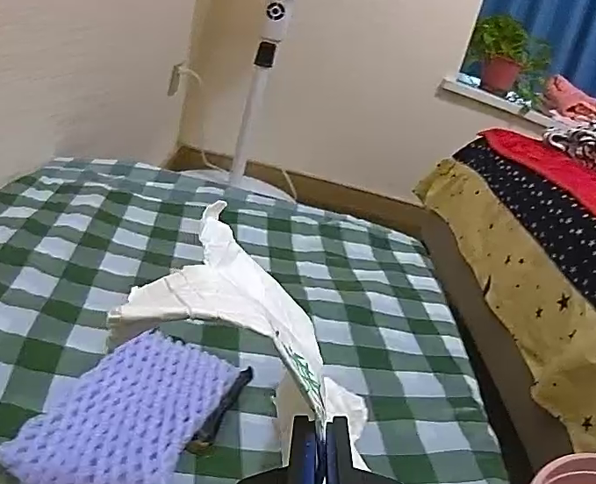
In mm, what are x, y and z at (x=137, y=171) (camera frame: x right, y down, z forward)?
(-195, -88, 636)

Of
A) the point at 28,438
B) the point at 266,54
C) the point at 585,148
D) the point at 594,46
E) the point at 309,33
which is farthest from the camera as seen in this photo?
the point at 594,46

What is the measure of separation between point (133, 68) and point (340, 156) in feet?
2.829

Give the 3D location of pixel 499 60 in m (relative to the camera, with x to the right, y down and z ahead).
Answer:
(0.712, -0.666, 1.777)

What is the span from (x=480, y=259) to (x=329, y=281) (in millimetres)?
536

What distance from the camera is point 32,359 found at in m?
0.306

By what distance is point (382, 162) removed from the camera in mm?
1693

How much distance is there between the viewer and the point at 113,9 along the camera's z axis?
2.320 feet

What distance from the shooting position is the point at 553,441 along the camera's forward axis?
1.959 ft

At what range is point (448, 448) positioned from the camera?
0.326 m

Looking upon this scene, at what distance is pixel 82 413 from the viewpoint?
0.883 feet

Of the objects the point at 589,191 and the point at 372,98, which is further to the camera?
the point at 372,98

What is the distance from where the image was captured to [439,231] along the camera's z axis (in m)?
1.220

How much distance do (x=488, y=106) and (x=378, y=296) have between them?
1350 mm

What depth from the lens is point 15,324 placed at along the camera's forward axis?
12.90 inches

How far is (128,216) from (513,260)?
0.610 m

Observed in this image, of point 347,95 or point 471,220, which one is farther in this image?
point 347,95

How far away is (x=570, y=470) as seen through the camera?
0.366 metres

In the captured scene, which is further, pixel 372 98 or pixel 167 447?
pixel 372 98

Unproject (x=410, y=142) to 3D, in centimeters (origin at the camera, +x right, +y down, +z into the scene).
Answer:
(35.1, -31.9, 167.0)

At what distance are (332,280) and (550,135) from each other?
74.7 centimetres

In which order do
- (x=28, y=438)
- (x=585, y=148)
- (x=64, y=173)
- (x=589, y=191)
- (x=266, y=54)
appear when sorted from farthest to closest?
(x=266, y=54) > (x=585, y=148) > (x=589, y=191) > (x=64, y=173) > (x=28, y=438)

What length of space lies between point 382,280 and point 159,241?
0.732ft
